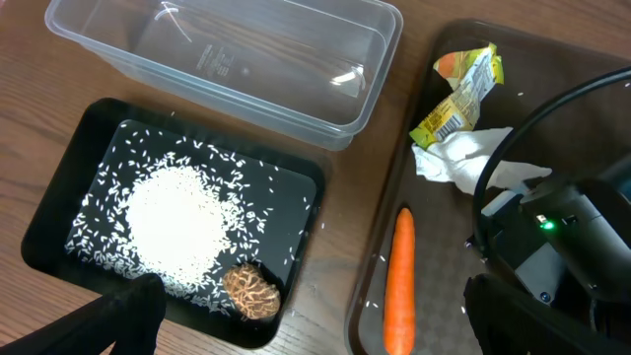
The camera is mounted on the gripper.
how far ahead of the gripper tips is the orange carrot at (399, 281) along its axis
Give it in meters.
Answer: 0.168 m.
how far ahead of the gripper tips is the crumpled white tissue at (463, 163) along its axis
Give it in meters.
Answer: 0.227 m.
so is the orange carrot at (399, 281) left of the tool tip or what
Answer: No.
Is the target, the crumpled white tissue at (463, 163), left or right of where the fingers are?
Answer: Right.
